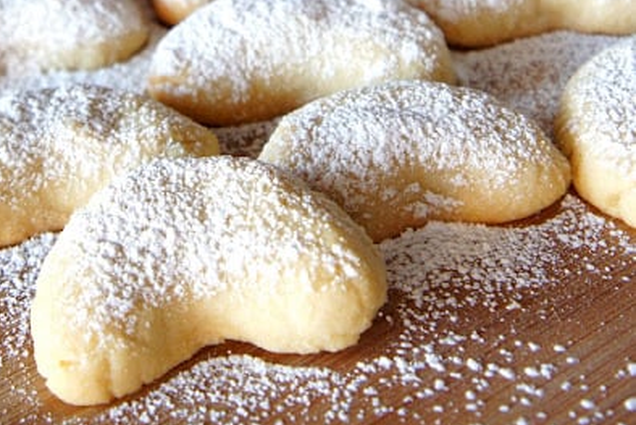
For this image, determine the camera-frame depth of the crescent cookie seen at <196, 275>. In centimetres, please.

33.6

